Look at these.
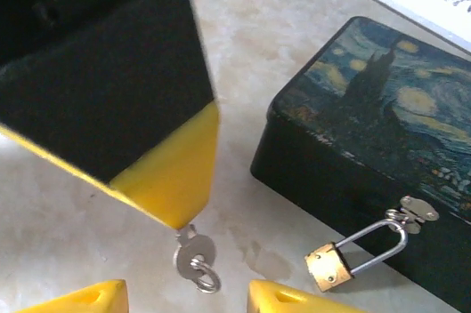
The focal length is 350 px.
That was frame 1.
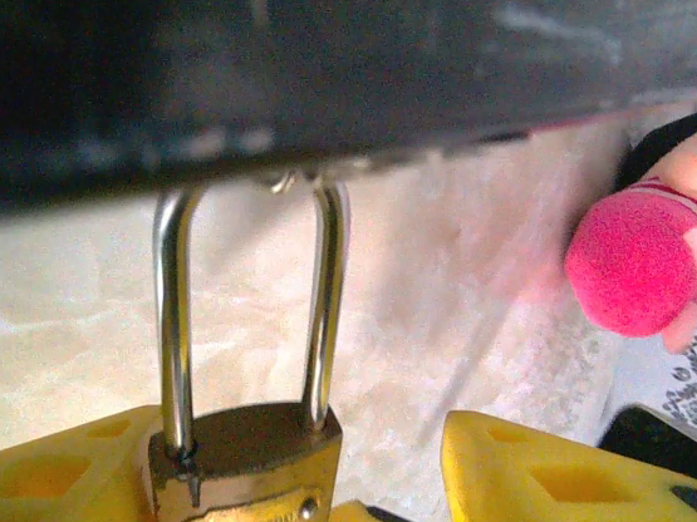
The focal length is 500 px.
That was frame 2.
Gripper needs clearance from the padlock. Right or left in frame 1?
left

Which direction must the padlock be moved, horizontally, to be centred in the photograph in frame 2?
right

